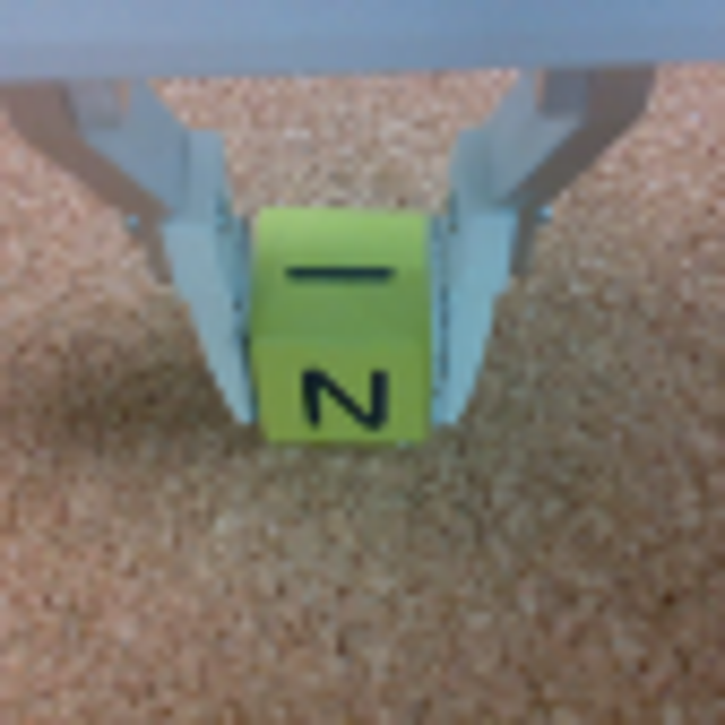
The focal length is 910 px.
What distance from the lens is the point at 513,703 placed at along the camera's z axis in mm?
145

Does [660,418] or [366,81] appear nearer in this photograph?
[660,418]

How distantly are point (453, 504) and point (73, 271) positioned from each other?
0.316 ft

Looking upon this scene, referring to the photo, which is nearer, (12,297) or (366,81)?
(12,297)

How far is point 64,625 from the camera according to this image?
0.498 ft

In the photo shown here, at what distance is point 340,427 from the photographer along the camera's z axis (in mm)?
175

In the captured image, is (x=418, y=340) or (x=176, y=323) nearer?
(x=418, y=340)

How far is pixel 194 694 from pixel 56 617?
0.03 meters

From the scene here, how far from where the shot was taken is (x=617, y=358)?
183 mm

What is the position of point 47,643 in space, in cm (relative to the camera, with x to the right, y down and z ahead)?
(-5.3, 4.6, 15.0)

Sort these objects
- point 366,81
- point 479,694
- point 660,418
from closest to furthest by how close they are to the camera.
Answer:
point 479,694 < point 660,418 < point 366,81

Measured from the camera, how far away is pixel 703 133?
22.2 centimetres

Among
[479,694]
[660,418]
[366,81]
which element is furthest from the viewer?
[366,81]

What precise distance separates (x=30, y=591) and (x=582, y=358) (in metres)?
0.11

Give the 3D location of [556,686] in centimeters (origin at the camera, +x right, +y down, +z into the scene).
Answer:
(3.0, 5.2, 14.6)

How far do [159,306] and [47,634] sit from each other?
0.229 ft

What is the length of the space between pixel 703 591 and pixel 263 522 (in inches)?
3.02

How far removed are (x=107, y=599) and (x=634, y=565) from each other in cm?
9.0

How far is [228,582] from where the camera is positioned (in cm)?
15.6

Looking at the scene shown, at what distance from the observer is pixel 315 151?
22.0cm

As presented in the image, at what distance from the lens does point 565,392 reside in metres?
0.18

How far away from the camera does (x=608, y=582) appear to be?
0.513 ft

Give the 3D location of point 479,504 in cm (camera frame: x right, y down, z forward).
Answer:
(2.0, 2.6, 16.5)
